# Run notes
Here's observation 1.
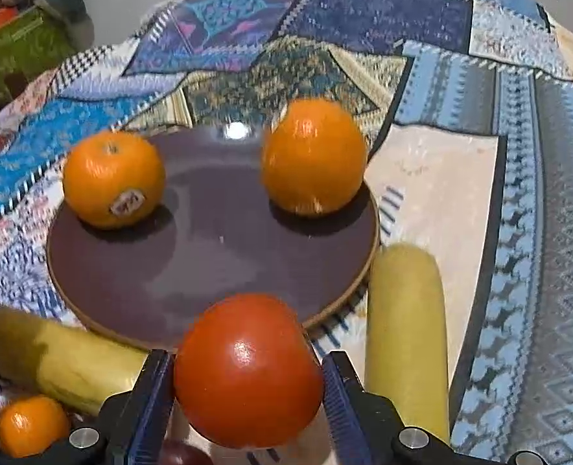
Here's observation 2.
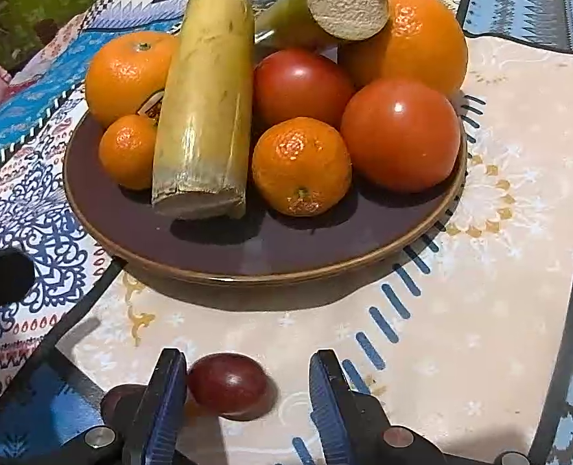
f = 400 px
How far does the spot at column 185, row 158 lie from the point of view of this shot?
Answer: I'd say 13.2cm.
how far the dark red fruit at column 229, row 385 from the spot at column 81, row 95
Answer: About 25.0cm, straight-line.
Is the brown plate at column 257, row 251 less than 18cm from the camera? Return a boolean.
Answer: true
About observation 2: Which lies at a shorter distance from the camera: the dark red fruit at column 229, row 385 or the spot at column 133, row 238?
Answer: The dark red fruit at column 229, row 385 sits closer.
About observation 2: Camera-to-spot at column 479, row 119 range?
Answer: Somewhere near 18.3cm.
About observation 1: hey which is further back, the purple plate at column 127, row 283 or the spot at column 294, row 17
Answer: The farther one is the spot at column 294, row 17.
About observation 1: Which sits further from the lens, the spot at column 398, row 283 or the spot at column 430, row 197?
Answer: That's the spot at column 430, row 197.
